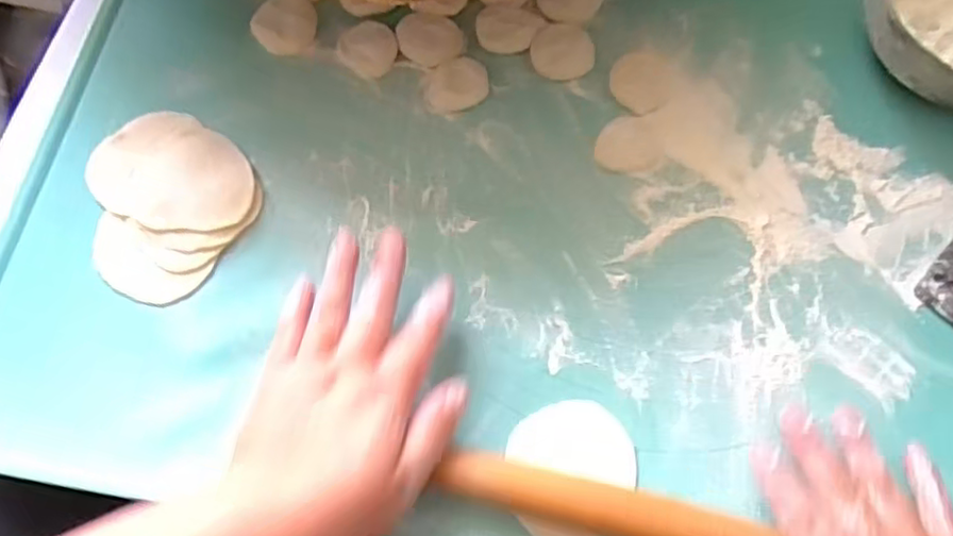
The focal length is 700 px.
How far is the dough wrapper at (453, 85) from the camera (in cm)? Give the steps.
Edges: (424, 86), (489, 86)
Physical span ≈ 3.9 cm
Span in pixels = 489 − 424 = 65 px
Depth = focal length × physical span / span in pixels = 700 × 3.9 / 65 = 42.0 cm
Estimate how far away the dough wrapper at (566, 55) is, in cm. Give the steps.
Edges: (529, 51), (595, 51)
Physical span ≈ 4.1 cm
Span in pixels = 595 − 529 = 66 px
Depth = focal length × physical span / span in pixels = 700 × 4.1 / 66 = 43.5 cm
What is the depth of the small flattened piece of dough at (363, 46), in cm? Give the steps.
Edges: (336, 49), (397, 49)
Physical span ≈ 3.8 cm
Span in pixels = 397 − 336 = 61 px
Depth = focal length × physical span / span in pixels = 700 × 3.8 / 61 = 43.6 cm
